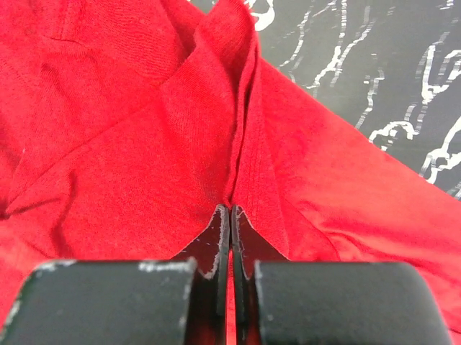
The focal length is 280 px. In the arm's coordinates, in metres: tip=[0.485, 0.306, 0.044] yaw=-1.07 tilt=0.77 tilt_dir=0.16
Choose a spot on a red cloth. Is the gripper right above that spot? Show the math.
Red cloth: pixel (146, 115)
Spot straight below the gripper: (219, 202)
Offset right in the image ≈ -0.039 m
Offset up in the image ≈ 0.051 m
Image right, in the arm's axes = (cos(yaw), sin(yaw)) = (cos(-1.07), sin(-1.07)) = (0.480, -0.877)
Image up, in the arm's axes = (-sin(yaw), cos(yaw)) = (0.877, 0.480)
Move = offset right * image right + offset up * image up = -0.039 * (0.480, -0.877) + 0.051 * (0.877, 0.480) = (0.026, 0.059) m
New position = tip + move = (0.485, 0.306) + (0.026, 0.059) = (0.511, 0.365) m
Length of the move = sqrt(0.026^2 + 0.059^2) = 0.064 m
Lined up (within 0.02 m)? 0.064 >= 0.02, so no
